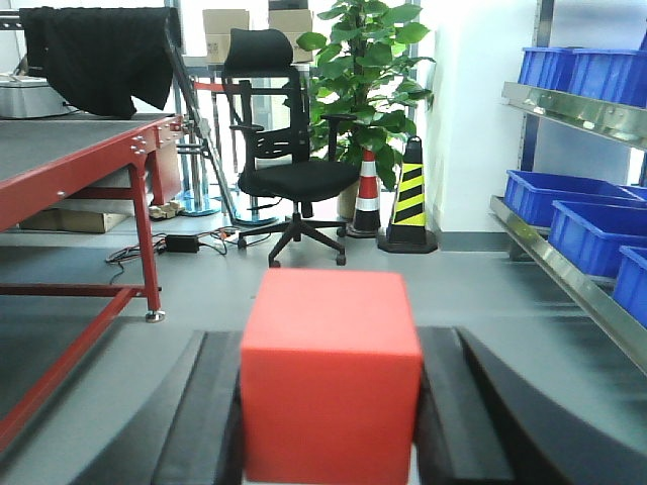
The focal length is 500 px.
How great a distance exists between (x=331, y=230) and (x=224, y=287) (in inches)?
35.11

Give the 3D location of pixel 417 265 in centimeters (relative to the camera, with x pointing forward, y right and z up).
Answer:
(256.6, 48.0, -20.2)

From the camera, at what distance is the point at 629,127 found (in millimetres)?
1401

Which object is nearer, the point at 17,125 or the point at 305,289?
the point at 305,289

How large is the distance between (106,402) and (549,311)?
5.657ft

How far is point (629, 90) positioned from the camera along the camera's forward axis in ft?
4.967

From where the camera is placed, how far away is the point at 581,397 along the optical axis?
5.280ft

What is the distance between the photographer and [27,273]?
8.291ft

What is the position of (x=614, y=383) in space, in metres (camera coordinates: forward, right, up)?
(1.675, 0.963, -0.523)

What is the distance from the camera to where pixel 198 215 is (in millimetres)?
3366

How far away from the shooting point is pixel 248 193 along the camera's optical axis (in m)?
2.609

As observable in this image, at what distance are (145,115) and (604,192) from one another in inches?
80.76

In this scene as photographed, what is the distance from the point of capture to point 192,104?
2.350m

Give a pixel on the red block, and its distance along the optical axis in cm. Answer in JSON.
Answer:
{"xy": [331, 375], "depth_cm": 8.4}

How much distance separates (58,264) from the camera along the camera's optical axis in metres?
2.634

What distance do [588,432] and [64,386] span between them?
190.9 centimetres

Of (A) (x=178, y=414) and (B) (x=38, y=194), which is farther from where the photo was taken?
(B) (x=38, y=194)

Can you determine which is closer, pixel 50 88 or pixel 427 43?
pixel 50 88
